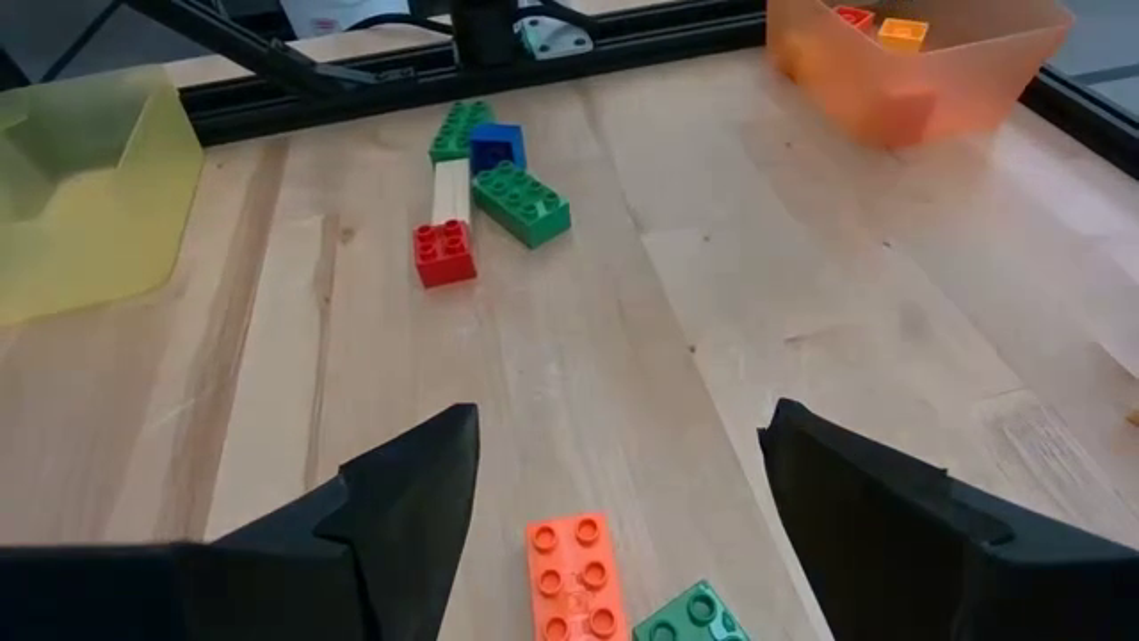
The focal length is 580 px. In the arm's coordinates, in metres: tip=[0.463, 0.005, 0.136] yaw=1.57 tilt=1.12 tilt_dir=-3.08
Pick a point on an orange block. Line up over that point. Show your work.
Orange block: at (573, 574)
Going straight down, the gripper lands at: (647, 618)
Offset right in the image ≈ -0.025 m
Offset up in the image ≈ 0.015 m
Image right, in the arm's axes = (cos(yaw), sin(yaw)) = (cos(1.57), sin(1.57)) = (0.001, 1.000)
Image up, in the arm's axes = (-sin(yaw), cos(yaw)) = (-1.000, 0.001)
Move = offset right * image right + offset up * image up = -0.025 * (0.001, 1.000) + 0.015 * (-1.000, 0.001) = (-0.015, -0.025) m
New position = tip + move = (0.463, 0.005) + (-0.015, -0.025) = (0.448, -0.020) m
Distance to move = sqrt((-0.015)^2 + (-0.025)^2) = 0.029 m
Lined up to begin with (within 0.02 m)? 0.029 >= 0.02, so no
